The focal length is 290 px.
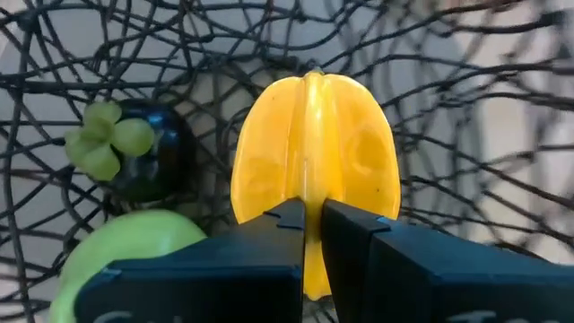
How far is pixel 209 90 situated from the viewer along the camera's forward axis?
0.222 metres

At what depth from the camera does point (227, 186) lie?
0.213 meters

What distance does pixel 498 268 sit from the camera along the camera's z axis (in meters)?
0.044

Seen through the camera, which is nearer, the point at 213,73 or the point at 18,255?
the point at 18,255

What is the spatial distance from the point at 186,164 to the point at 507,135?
220mm

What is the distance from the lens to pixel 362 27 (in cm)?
22.3

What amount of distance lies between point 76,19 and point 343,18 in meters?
0.207

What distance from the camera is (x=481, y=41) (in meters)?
0.176

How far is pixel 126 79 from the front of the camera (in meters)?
0.210

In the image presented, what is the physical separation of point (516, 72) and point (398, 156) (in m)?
0.088

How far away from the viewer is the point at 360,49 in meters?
0.224

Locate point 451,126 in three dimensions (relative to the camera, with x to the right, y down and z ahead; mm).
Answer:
(119, -28, 212)

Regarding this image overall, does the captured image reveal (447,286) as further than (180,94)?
No

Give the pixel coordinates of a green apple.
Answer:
(134, 256)

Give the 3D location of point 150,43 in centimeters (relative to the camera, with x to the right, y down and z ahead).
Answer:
(-10.2, -8.9, 21.1)

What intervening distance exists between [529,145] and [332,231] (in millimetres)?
195

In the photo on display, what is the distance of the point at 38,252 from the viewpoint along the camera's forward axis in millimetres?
198

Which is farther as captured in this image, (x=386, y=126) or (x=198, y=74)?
(x=198, y=74)
